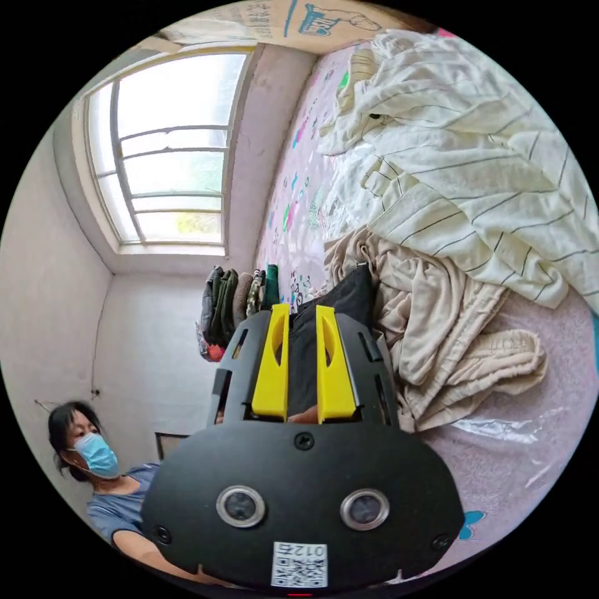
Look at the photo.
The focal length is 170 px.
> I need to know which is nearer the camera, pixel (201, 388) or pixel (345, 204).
Pixel (345, 204).
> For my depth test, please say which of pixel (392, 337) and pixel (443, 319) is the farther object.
Pixel (392, 337).
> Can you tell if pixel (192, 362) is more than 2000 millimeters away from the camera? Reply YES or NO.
YES.
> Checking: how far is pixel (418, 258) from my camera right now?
205 millimeters.
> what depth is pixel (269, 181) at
1749 millimeters.
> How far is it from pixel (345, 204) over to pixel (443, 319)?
343 millimeters.
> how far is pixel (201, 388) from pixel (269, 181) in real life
3211 millimeters.
